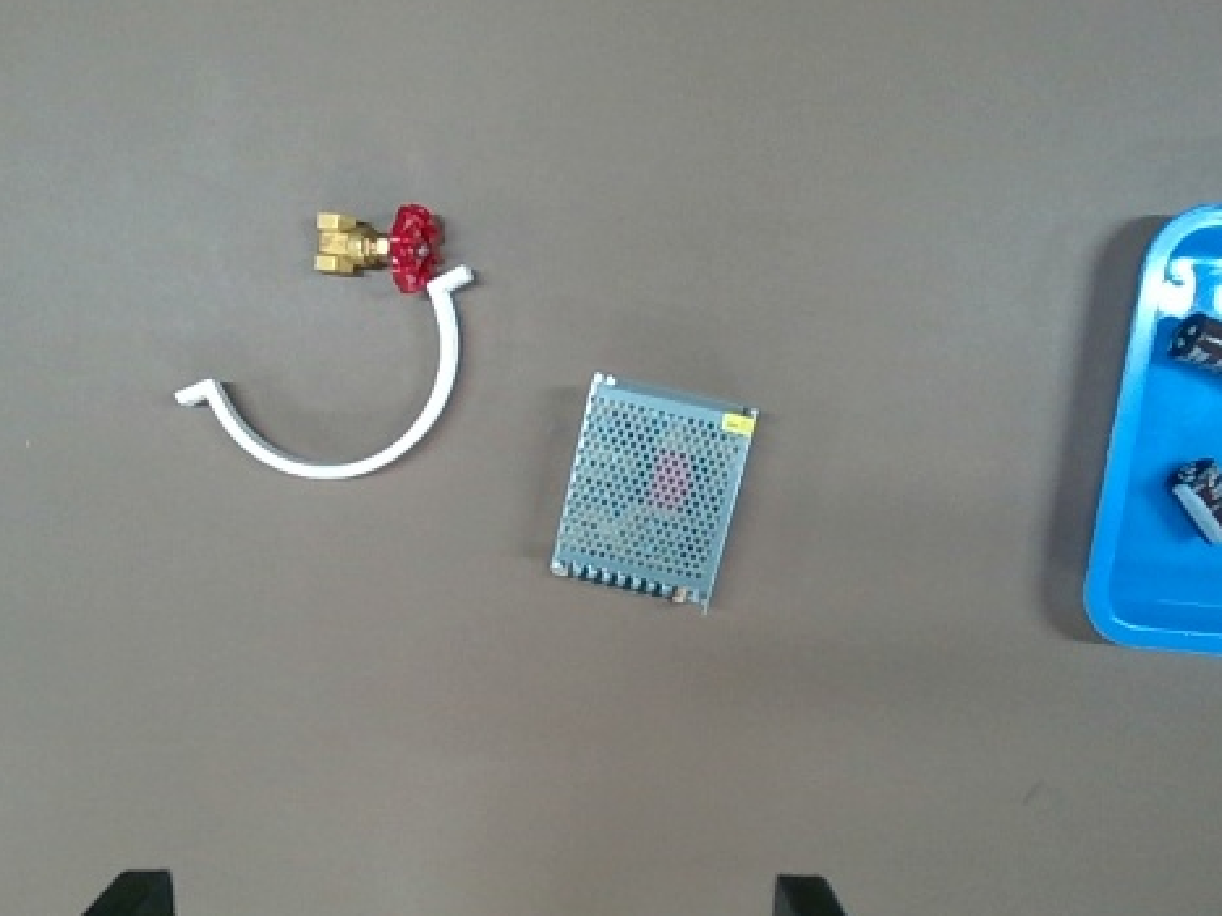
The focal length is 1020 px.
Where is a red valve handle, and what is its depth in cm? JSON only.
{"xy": [414, 236], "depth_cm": 58.8}
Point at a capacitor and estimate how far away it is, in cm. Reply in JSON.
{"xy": [1204, 341], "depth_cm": 59.0}
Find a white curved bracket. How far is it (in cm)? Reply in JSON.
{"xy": [451, 281], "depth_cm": 60.5}
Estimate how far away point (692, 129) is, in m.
0.607
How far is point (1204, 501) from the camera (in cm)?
60.4
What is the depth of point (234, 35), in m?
0.609
